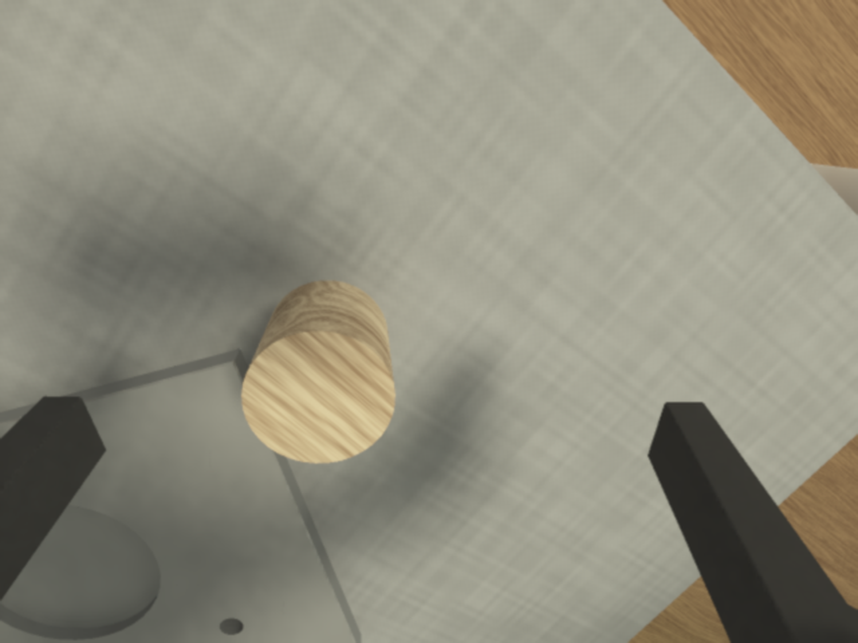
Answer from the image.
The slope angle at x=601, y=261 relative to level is 0 deg.
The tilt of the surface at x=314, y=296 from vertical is 0 deg.
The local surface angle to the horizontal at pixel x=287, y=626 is 0 deg.
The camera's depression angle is 67 deg.
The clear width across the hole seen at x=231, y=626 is 0.8 centimetres.
